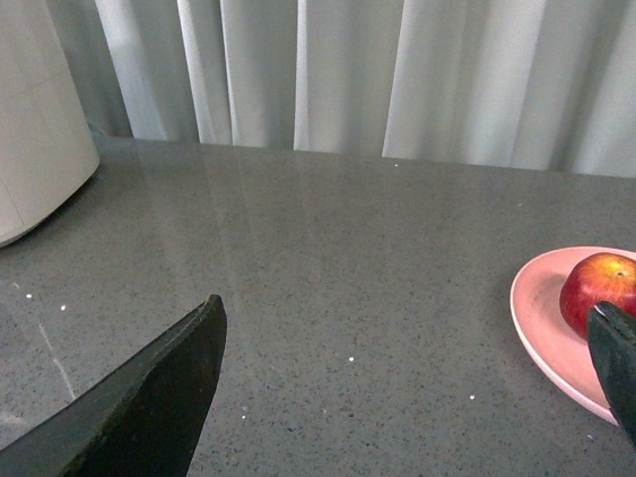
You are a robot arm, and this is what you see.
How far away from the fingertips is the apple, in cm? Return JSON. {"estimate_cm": 33.8}
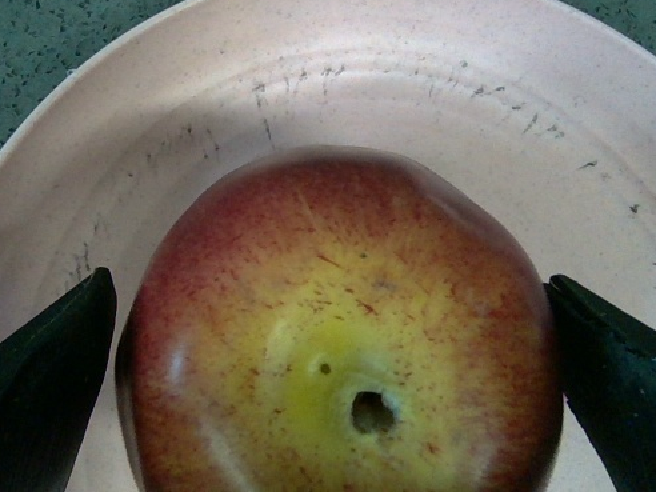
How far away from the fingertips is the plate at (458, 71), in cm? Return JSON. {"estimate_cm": 9.3}
